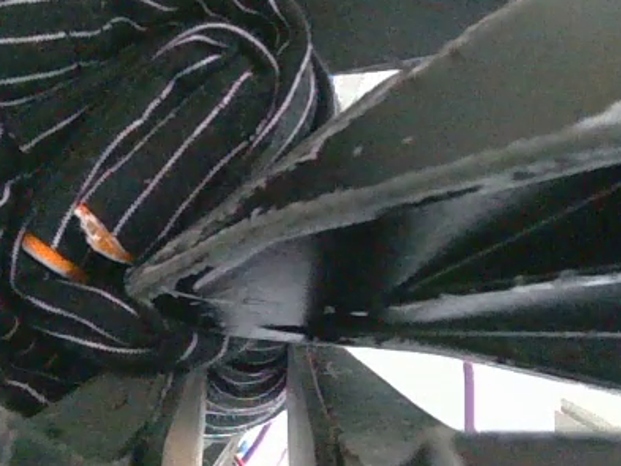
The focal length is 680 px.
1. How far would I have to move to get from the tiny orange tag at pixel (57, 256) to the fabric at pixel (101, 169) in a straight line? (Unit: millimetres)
13 mm or so.
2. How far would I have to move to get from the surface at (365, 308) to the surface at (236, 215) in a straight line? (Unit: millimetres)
26 mm or so.
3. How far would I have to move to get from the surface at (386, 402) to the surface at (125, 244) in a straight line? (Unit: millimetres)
41 mm or so.
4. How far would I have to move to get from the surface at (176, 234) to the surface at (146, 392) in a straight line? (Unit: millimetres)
23 mm or so.
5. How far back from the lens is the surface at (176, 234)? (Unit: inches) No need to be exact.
It's about 4 in away.
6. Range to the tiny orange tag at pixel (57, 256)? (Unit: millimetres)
Looks like 90 mm.
